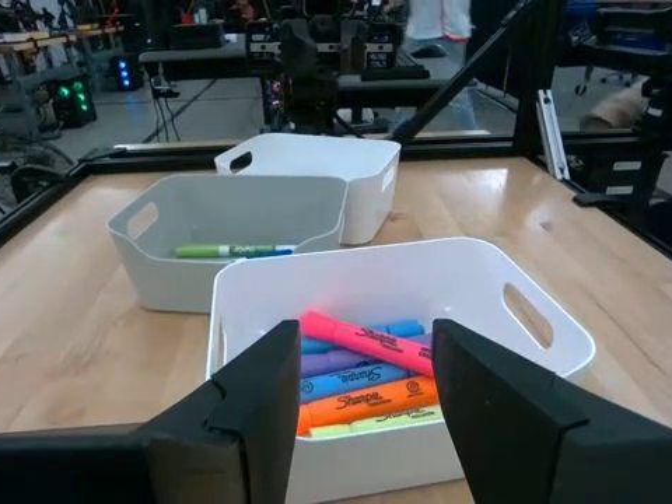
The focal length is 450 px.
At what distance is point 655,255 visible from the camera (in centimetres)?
46.6

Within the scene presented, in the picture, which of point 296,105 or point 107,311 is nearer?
point 107,311

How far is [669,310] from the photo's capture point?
0.39 metres

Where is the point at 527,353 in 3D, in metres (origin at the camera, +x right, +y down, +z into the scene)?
(0.118, 0.062, 0.281)

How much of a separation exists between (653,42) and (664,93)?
8.5 centimetres

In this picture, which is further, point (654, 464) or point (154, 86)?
point (154, 86)

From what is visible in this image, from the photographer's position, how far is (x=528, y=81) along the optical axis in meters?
0.71

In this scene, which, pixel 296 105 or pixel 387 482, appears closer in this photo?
pixel 387 482

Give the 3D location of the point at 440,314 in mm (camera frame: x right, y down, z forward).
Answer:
(80, 48, 353)

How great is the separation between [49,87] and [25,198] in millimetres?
3667

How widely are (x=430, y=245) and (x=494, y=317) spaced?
6.6cm

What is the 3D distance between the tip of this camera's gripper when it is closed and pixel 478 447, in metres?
0.04

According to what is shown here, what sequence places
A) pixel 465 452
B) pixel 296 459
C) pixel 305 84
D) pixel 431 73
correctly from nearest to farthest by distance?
pixel 465 452 < pixel 296 459 < pixel 305 84 < pixel 431 73

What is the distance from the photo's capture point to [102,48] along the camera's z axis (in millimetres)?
4241

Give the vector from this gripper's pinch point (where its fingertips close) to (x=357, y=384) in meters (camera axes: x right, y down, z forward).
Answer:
(0.007, 0.064, 0.178)

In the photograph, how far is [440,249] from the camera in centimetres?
33.1

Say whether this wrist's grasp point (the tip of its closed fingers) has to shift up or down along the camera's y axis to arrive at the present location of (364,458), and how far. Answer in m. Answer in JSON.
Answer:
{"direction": "down", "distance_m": 0.083}

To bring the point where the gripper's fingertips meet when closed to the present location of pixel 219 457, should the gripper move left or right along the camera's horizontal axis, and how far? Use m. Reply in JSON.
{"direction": "left", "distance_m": 0.019}

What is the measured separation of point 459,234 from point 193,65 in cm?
82.3

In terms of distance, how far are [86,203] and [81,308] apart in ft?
0.88

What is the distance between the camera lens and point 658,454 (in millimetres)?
44

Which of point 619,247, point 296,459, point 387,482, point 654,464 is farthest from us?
point 619,247

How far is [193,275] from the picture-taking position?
0.36 meters

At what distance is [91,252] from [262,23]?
1.066 ft

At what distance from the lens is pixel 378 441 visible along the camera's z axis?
0.721ft

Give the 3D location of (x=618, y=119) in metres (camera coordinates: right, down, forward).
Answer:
(0.496, -0.233, 0.811)

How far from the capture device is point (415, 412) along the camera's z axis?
0.896ft
